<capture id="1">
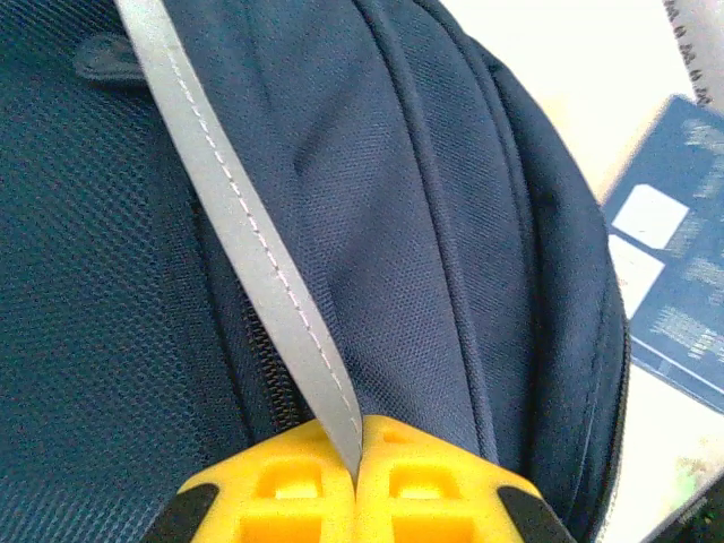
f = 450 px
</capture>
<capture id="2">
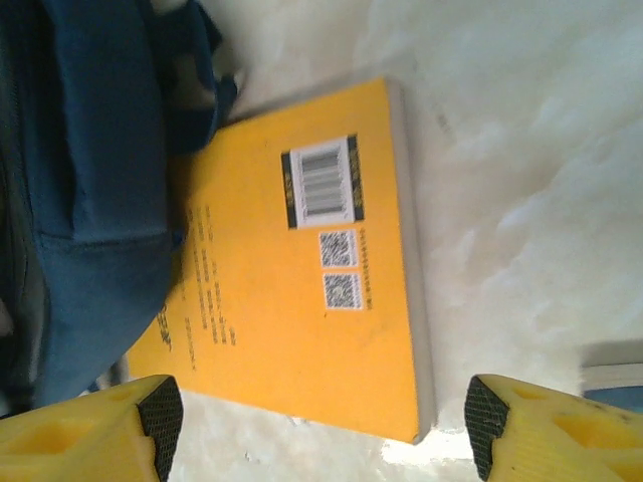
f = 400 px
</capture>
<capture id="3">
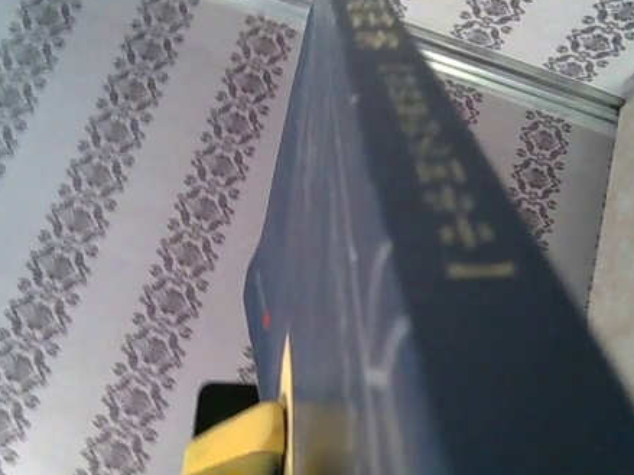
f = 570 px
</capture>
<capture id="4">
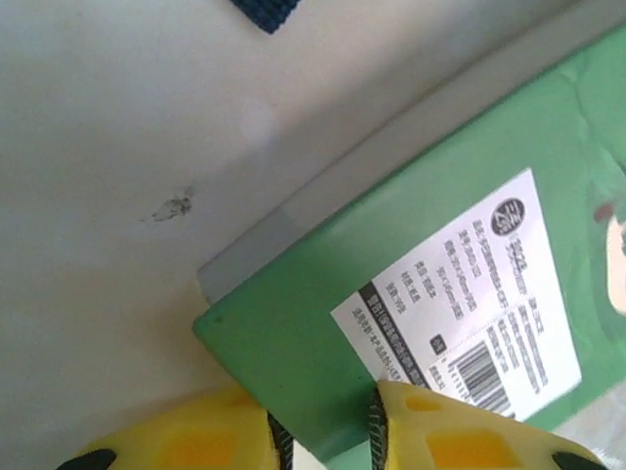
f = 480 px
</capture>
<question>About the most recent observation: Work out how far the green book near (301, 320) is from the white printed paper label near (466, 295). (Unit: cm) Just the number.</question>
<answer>3.1</answer>
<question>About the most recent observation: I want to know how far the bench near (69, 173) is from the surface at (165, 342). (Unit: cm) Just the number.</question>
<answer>3.0</answer>
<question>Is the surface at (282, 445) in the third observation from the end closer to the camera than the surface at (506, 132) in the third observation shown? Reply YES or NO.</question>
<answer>YES</answer>
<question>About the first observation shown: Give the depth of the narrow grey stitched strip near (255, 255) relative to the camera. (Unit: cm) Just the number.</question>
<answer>7.0</answer>
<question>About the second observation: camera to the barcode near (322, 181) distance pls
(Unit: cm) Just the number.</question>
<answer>16.4</answer>
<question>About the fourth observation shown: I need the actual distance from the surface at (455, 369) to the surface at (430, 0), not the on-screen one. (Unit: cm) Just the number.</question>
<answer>6.6</answer>
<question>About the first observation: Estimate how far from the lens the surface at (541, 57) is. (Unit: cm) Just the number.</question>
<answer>43.5</answer>
